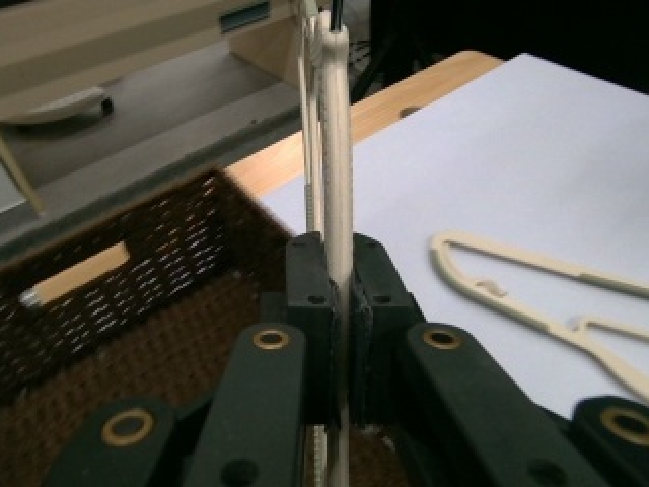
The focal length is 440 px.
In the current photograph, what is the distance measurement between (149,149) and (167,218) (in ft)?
4.49

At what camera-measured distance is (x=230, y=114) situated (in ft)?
5.65

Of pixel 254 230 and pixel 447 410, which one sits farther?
pixel 254 230

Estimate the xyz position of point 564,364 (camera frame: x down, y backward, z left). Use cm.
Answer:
(9.7, -37.0, -19.2)

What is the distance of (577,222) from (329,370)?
0.48m

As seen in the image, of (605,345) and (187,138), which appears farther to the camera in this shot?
(187,138)

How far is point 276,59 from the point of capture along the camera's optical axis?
1881mm

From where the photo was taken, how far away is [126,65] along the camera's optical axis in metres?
1.31

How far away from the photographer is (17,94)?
3.725ft

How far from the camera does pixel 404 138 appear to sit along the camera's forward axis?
585 mm

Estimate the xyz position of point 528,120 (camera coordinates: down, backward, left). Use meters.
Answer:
(-0.165, -0.616, -0.272)

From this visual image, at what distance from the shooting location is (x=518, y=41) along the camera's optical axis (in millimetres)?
1328

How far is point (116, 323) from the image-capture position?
0.36 m

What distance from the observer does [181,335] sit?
0.37m

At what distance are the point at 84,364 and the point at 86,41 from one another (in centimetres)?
117.8

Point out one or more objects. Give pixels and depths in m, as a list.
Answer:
- bar [337,153]: 0.082 m

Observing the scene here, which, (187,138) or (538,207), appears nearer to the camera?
(538,207)

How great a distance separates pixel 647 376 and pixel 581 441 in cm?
38.7
